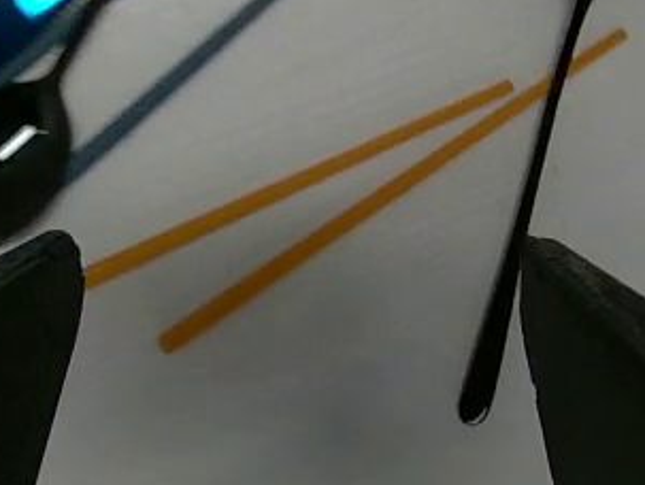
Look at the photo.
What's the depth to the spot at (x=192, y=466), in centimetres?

30.0 cm.

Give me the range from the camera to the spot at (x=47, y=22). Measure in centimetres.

26.0 cm.

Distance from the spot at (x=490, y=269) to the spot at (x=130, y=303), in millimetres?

123 mm.

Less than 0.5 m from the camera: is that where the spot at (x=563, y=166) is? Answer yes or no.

Yes.

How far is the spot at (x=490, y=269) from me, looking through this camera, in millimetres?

293 mm.

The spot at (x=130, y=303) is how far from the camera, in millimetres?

284 mm.

